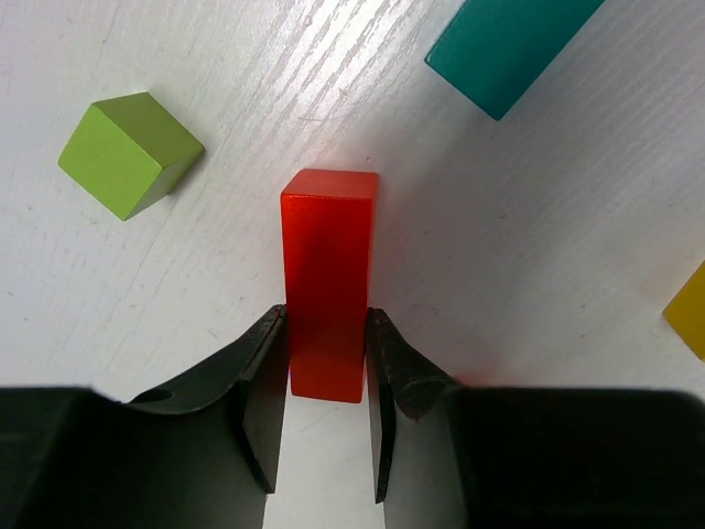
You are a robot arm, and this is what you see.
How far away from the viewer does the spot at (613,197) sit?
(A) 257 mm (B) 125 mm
(B) 125 mm
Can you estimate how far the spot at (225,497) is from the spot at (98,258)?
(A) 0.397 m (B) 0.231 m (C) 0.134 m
(C) 0.134 m
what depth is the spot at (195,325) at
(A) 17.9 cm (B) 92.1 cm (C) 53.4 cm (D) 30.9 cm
(A) 17.9 cm
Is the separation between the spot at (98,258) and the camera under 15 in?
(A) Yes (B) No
(A) Yes
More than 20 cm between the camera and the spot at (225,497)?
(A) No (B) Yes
(A) No
